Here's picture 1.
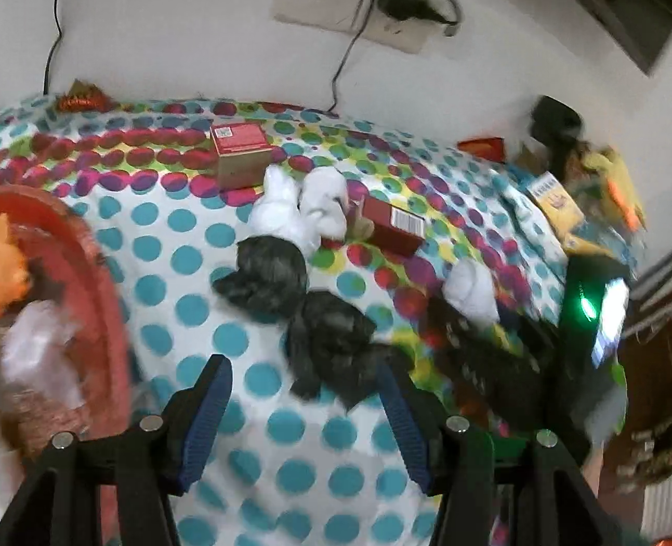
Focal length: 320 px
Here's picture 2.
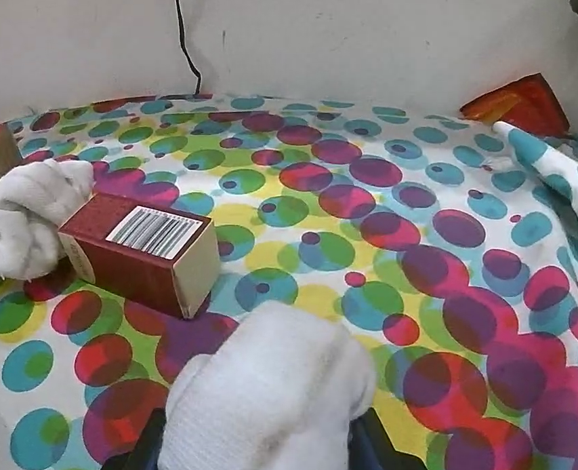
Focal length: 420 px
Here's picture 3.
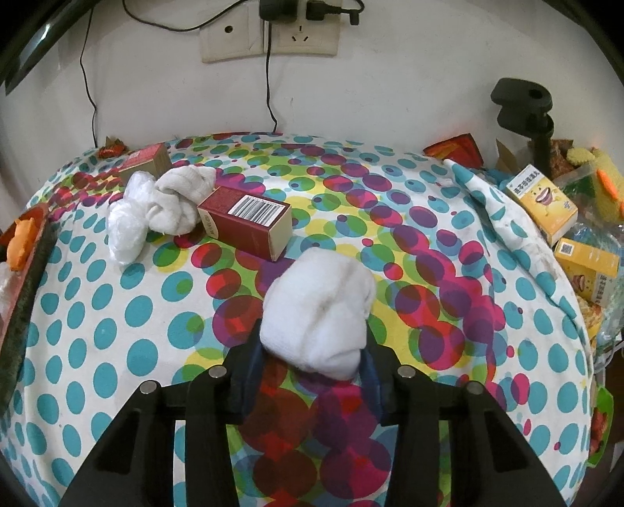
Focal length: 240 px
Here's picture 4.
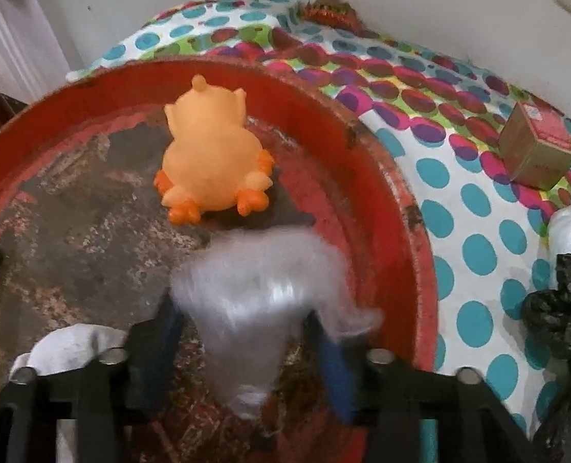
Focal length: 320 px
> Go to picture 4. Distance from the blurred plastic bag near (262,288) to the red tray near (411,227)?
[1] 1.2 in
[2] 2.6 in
[2]
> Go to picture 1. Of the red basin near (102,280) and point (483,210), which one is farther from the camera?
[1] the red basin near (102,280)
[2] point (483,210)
[2]
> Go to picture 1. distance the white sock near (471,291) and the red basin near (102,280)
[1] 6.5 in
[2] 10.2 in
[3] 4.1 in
[2]
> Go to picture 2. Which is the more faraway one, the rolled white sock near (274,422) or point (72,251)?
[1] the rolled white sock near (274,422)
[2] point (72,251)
[2]
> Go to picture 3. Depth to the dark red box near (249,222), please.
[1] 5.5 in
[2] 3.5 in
[1]
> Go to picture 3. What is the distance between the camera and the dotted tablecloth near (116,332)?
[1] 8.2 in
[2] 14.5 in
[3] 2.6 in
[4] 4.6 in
[4]
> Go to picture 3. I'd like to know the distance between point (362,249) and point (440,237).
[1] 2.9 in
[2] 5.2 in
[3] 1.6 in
[1]
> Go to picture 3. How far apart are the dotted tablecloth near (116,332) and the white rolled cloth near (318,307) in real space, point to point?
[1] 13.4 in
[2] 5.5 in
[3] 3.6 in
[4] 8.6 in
[2]
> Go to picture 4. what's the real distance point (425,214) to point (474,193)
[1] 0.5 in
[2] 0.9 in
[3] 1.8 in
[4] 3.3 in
[3]
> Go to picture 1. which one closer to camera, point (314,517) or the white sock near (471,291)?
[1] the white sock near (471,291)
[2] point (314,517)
[2]
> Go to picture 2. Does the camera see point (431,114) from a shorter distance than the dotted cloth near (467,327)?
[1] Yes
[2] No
[2]
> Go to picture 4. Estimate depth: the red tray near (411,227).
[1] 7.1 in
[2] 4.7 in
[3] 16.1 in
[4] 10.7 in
[2]
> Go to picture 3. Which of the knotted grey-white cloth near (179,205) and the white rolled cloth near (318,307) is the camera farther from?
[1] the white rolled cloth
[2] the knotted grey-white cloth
[2]
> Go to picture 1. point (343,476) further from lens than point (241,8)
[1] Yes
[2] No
[2]
